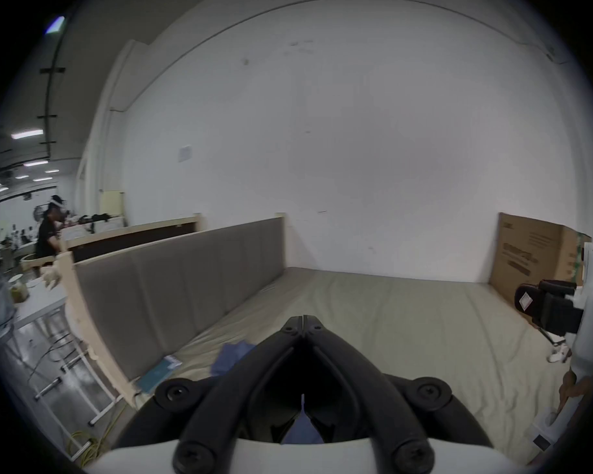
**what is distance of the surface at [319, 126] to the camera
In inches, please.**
about 41.8 inches

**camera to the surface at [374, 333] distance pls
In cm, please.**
about 56.7 centimeters

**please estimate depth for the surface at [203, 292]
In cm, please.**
about 58.4 centimeters

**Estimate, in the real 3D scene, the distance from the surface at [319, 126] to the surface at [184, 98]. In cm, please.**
about 170.9 centimeters

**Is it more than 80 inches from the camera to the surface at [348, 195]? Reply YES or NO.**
NO

